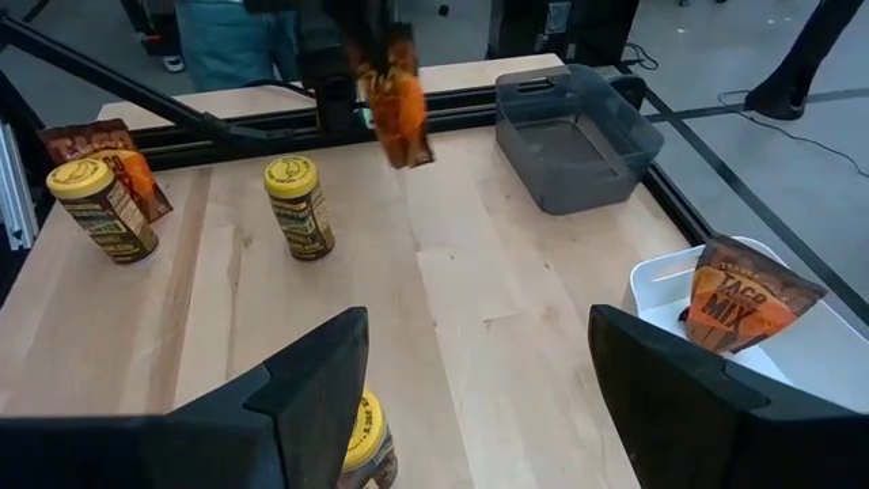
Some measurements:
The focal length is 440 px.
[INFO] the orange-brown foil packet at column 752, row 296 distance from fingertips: 33.2 centimetres
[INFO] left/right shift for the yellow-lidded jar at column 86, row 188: 33.1 centimetres to the left
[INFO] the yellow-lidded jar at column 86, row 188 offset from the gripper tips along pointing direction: 29.3 centimetres
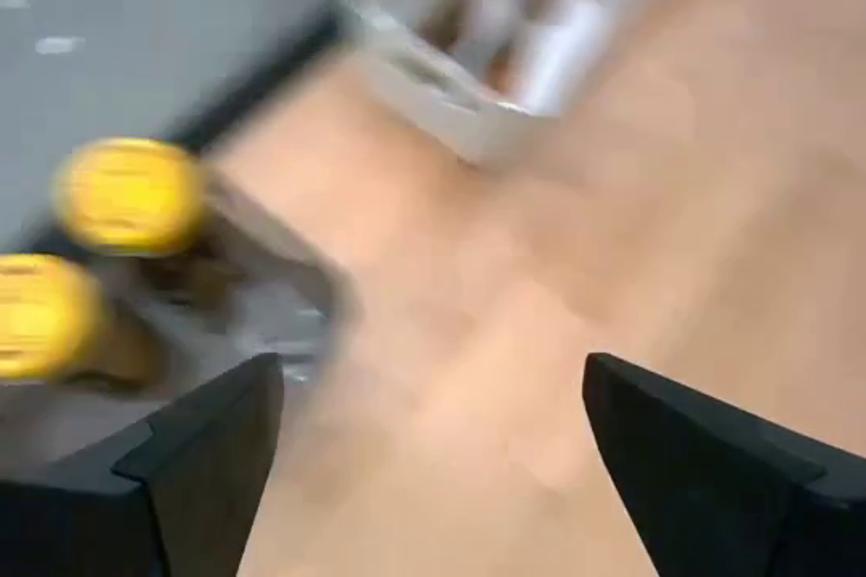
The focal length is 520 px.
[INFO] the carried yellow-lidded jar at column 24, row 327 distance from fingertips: 16.0 centimetres
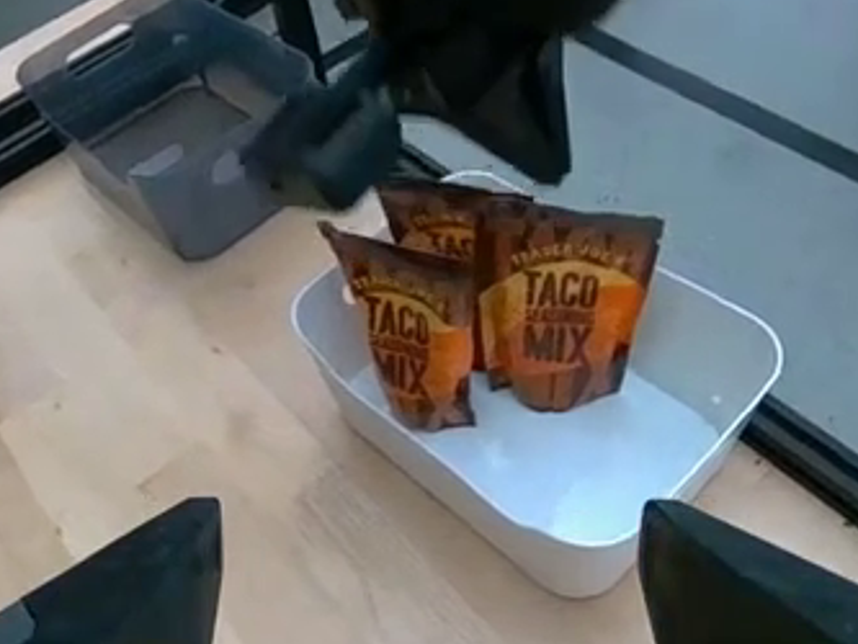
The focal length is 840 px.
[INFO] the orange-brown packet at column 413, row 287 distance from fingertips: 26.7 centimetres
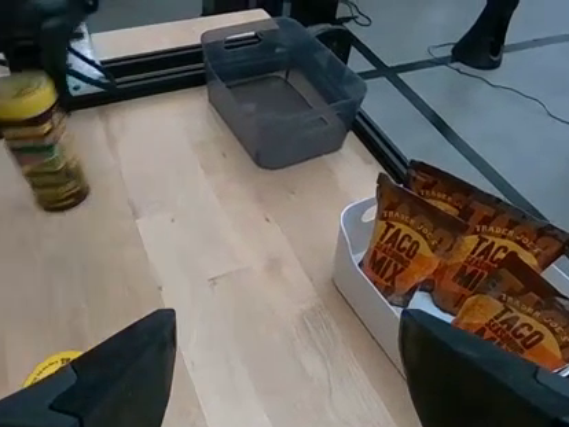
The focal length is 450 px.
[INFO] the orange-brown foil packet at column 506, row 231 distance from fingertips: 30.5 centimetres
